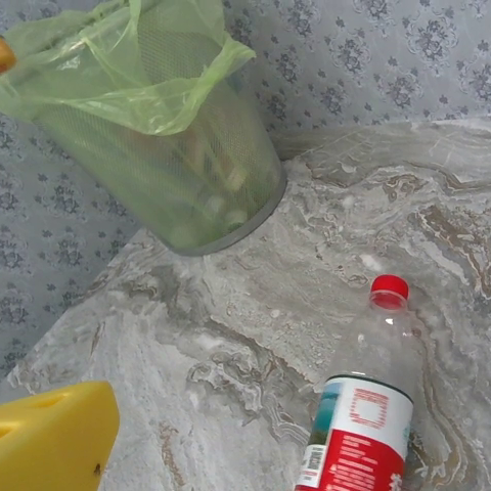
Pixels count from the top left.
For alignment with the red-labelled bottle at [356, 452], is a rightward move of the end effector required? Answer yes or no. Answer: Yes
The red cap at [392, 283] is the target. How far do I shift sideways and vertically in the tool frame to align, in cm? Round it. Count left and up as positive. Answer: (-7, -10)
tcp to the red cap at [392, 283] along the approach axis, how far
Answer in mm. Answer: 223
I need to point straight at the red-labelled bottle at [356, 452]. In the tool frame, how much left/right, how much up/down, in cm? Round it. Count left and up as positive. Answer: (-3, -14)
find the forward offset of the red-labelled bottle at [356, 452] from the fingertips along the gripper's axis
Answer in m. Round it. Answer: 0.09
